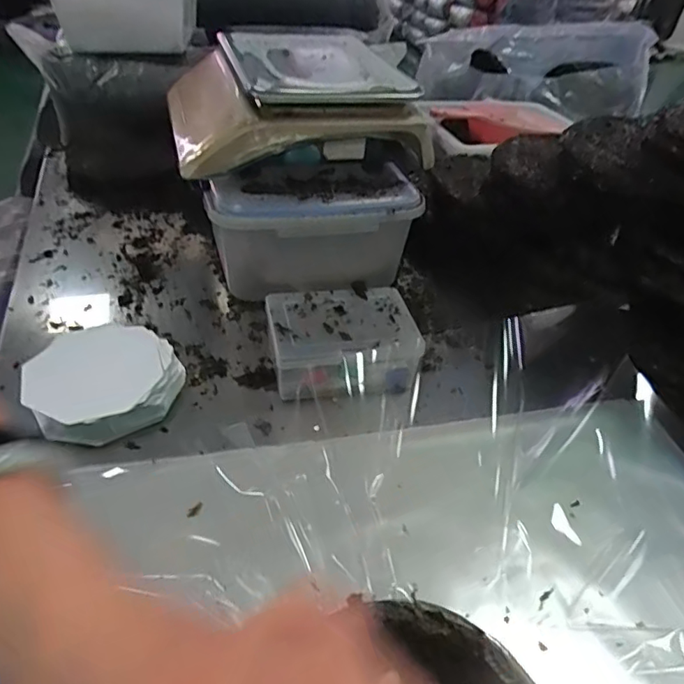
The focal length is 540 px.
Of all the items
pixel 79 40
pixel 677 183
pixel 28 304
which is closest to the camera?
pixel 677 183

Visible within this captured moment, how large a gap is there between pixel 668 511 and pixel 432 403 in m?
0.27

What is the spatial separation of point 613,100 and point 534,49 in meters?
0.29

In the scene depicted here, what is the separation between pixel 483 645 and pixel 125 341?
0.49 metres

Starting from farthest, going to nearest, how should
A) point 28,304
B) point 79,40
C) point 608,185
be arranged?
point 79,40 > point 28,304 > point 608,185

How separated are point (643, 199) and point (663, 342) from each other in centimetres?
18.6

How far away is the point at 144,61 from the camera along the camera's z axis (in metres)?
1.16

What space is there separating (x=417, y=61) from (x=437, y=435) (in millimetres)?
1132

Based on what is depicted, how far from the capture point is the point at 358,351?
0.63m

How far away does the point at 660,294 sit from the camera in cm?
68.8

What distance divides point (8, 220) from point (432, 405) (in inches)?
63.93

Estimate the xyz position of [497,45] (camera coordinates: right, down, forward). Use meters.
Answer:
(0.438, -0.834, 1.526)

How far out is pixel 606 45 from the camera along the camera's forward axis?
1.57 meters

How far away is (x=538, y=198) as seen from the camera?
0.78 meters

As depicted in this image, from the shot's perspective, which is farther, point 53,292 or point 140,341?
point 53,292

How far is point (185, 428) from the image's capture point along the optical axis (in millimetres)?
611

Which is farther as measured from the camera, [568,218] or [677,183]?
[568,218]

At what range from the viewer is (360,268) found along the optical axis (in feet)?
2.74

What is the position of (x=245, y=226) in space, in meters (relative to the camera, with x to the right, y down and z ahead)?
(-0.126, -0.151, 0.710)

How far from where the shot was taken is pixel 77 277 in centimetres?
81.8

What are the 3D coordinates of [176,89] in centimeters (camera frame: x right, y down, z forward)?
(-27.7, -42.3, 91.2)

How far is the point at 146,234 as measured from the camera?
3.048 feet

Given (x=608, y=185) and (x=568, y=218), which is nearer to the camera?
(x=608, y=185)
